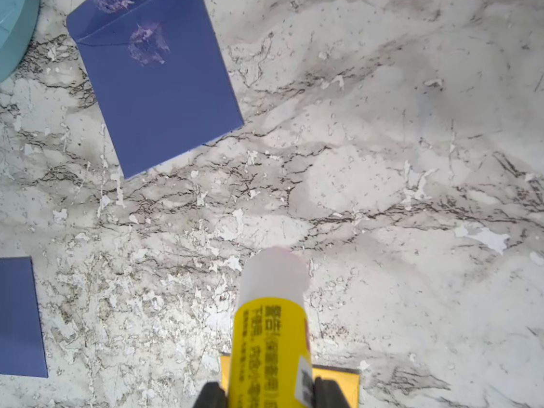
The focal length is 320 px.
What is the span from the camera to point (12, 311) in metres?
0.30

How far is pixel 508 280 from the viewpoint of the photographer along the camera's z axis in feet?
0.72

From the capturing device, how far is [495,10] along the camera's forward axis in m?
0.21

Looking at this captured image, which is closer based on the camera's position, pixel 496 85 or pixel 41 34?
pixel 496 85

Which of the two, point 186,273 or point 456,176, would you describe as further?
point 186,273

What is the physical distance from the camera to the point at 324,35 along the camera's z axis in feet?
0.76

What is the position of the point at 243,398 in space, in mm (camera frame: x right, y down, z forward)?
(-7, 42, 72)

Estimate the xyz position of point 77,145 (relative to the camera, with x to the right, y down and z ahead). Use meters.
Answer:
(-0.166, -0.046, 0.273)

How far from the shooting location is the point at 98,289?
279 mm

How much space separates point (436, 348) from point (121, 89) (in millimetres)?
302

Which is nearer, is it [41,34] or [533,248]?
[533,248]

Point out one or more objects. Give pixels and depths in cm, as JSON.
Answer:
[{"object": "glue stick", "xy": [269, 331], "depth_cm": 8.2}]

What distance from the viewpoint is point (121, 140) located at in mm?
264

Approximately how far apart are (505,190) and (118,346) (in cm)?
32.2

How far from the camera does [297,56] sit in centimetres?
23.6

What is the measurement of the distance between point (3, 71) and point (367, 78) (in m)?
0.29

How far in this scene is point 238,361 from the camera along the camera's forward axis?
0.08 metres

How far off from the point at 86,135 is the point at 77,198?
0.05m
